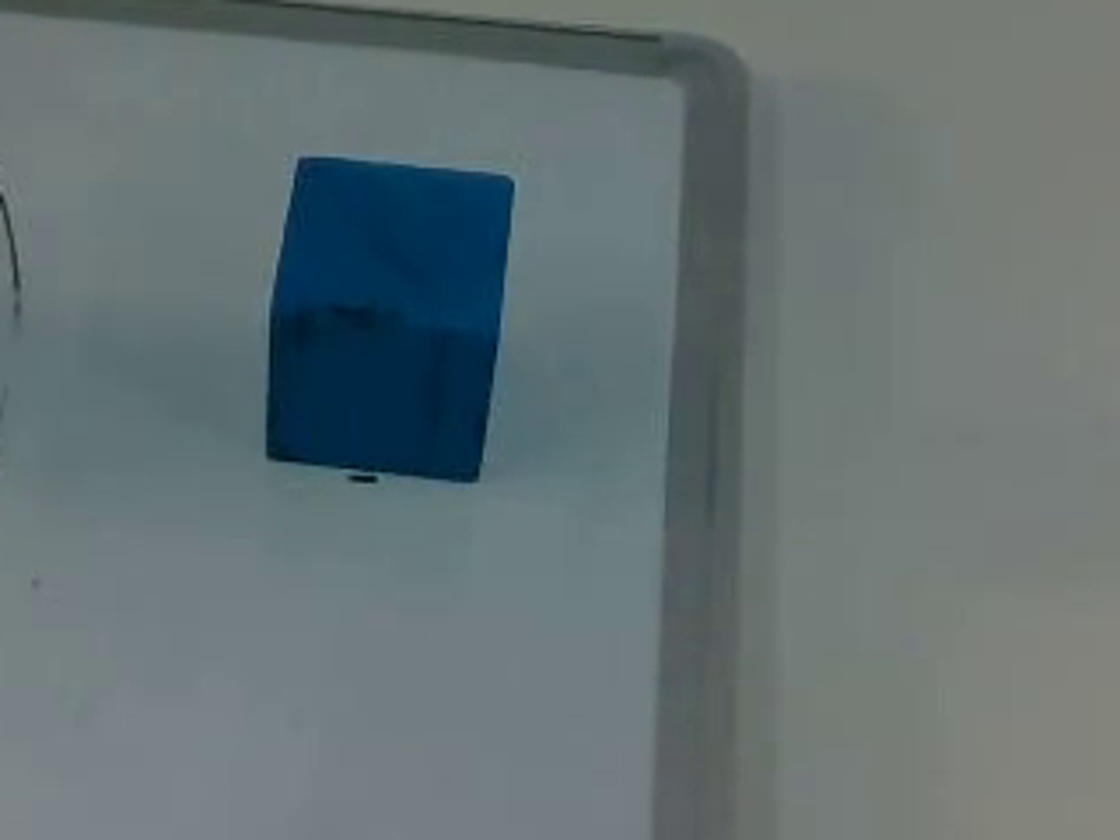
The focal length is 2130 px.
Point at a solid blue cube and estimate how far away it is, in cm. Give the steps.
Position in the image: (393, 250)
Edge pixels: (370, 471), (401, 165)
Span in the image = √((401 - 370)² + (471 - 165)²) = 308 px
Real span ≈ 6.9 cm
Distance from the camera = focal length × real span / span in the image = 2130 × 6.9 / 308 = 47.7 cm
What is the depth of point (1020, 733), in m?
0.444
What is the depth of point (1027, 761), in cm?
43.8
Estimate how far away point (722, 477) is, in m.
0.485
